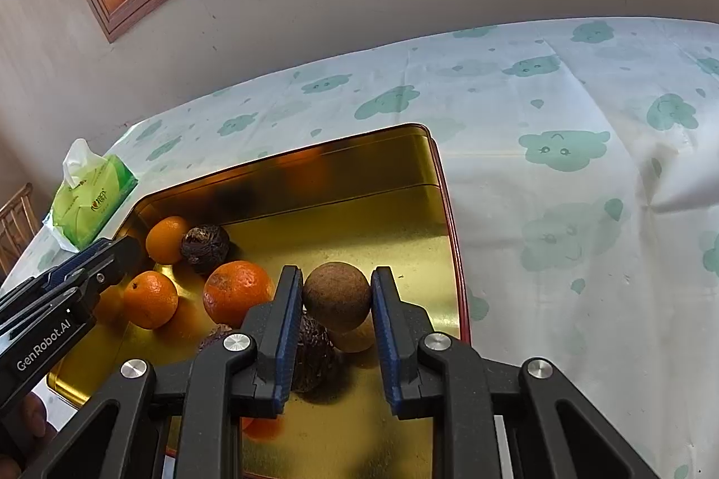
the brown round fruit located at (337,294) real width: 1.0 in.
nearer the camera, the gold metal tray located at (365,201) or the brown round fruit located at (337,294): The brown round fruit.
